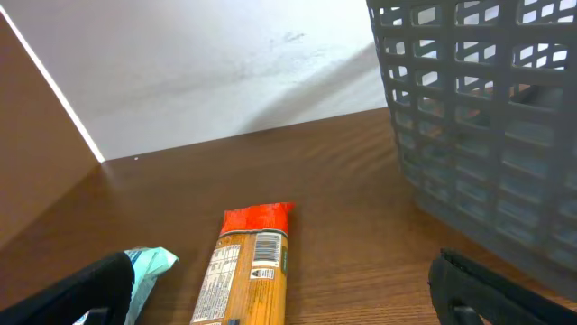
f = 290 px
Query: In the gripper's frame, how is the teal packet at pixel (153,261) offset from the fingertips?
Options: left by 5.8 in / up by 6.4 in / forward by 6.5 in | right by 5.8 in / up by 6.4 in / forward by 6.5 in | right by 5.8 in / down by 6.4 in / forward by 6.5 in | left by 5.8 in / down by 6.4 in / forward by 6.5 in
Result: left by 5.8 in / down by 6.4 in / forward by 6.5 in
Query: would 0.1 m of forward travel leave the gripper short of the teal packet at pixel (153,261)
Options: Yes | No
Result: Yes
